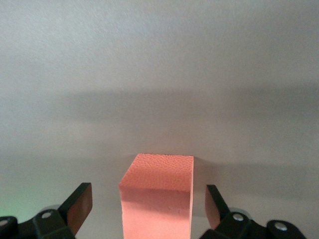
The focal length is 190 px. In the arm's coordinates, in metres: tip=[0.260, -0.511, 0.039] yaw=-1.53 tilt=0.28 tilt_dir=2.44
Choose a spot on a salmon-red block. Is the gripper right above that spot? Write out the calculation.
Salmon-red block: at (157, 197)
Going straight down, the gripper lands at: (148, 194)
Gap right in the image ≈ 0.009 m
Gap up in the image ≈ 0.006 m
Image right, in the arm's axes = (cos(yaw), sin(yaw)) = (cos(-1.53), sin(-1.53)) = (0.041, -0.999)
Image up, in the arm's axes = (-sin(yaw), cos(yaw)) = (0.999, 0.041)
Move = gap right * image right + gap up * image up = 0.009 * (0.041, -0.999) + 0.006 * (0.999, 0.041) = (0.006, -0.009) m
Goal = tip + move = (0.260, -0.511) + (0.006, -0.009) = (0.266, -0.520) m
Length of the move = sqrt(0.006^2 + (-0.009)^2) = 0.011 m
Lined up (within 0.02 m)? 0.011 < 0.02, so yes
